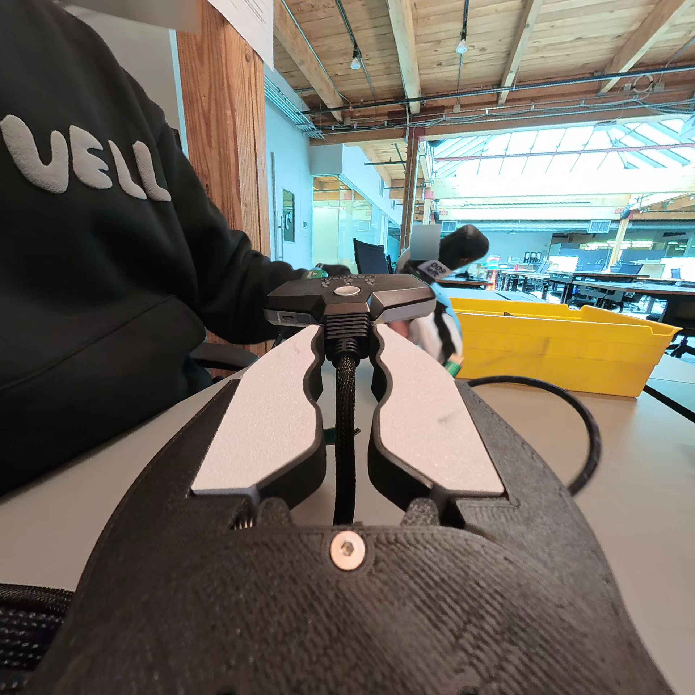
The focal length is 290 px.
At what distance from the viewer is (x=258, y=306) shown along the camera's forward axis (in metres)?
0.436

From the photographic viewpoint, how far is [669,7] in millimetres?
2709

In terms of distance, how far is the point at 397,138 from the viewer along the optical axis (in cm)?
478.5

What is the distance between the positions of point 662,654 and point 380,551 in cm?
19.5

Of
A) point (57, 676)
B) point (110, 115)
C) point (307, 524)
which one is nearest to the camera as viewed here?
point (57, 676)

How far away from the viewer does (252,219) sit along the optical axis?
935mm

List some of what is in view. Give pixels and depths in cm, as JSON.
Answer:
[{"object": "black HDMI switch", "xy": [349, 297], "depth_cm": 15.5}, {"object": "yellow bin", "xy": [556, 346], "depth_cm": 39.6}, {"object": "black hoodie", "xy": [75, 244], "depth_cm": 24.4}]

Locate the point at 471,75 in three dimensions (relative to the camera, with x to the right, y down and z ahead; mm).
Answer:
(1700, -3735, 3998)

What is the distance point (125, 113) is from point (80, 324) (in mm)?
232

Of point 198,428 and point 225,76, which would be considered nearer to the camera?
point 198,428

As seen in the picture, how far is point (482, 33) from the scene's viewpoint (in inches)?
129.92

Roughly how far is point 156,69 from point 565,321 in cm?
371.1

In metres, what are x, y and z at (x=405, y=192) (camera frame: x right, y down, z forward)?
(0.983, -2.608, 4.903)

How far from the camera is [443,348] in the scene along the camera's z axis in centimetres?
33.0

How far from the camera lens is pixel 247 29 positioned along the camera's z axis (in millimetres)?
815

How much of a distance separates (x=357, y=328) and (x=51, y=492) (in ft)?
0.838

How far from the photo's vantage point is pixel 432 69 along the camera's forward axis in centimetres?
393.8

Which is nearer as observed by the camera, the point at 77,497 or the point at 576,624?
the point at 576,624
